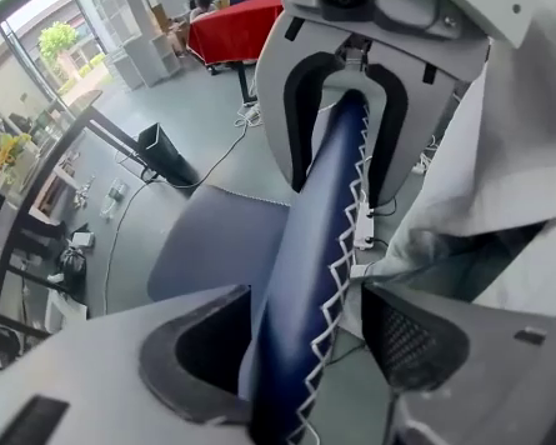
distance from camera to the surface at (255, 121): 51.9 inches
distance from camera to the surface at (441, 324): 1.3 inches
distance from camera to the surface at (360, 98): 4.1 inches
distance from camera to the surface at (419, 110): 3.2 inches
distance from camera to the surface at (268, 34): 28.0 inches
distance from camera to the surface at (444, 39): 1.9 inches
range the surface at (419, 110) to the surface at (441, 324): 4.5 inches
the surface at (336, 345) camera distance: 30.2 inches
